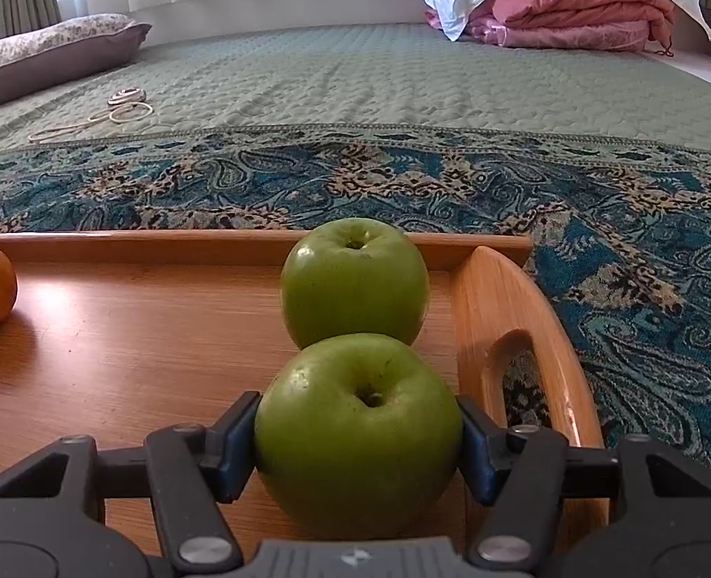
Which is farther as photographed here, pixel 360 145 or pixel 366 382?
pixel 360 145

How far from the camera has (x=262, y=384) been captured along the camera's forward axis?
199 millimetres

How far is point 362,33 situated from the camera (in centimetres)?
122.2

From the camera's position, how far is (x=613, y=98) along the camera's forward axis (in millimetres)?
621

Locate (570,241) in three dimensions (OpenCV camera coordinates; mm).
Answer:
(122, -27, 273)

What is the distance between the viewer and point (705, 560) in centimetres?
4.7

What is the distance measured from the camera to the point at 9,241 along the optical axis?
285 mm

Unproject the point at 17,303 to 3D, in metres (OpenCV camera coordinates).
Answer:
(-0.196, 0.009, 0.251)

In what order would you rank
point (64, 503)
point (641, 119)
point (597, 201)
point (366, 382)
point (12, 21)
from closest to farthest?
point (64, 503), point (366, 382), point (597, 201), point (641, 119), point (12, 21)

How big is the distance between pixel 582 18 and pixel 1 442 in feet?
4.08

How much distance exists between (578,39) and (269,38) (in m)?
0.80

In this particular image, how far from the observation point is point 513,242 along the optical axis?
0.25 metres

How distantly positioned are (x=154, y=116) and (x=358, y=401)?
24.71 inches

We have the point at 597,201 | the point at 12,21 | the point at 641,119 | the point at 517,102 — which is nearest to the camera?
the point at 597,201

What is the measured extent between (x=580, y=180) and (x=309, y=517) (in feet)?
1.17

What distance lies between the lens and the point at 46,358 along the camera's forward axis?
0.701 feet

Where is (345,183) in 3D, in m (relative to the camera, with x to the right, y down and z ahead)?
(-0.008, -0.078, 0.373)

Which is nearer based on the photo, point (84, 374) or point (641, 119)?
point (84, 374)

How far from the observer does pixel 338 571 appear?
0.178 ft

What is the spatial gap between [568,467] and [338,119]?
486mm

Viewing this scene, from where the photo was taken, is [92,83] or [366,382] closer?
[366,382]

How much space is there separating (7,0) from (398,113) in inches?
59.33

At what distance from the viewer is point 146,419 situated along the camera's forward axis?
0.18m
